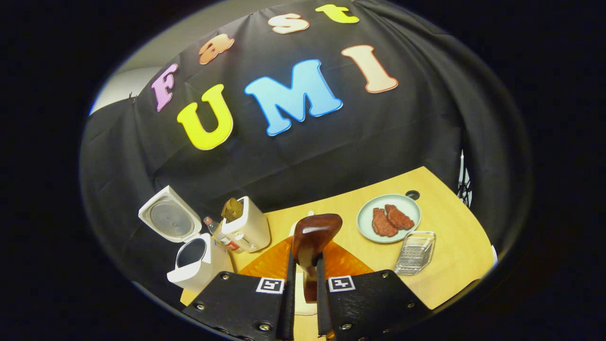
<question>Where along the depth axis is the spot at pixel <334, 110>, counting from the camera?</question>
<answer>589 mm.</answer>
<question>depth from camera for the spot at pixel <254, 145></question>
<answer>661 mm.</answer>
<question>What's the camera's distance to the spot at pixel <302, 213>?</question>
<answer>641 mm.</answer>
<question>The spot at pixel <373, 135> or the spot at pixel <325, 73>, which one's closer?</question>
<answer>The spot at pixel <325, 73>.</answer>
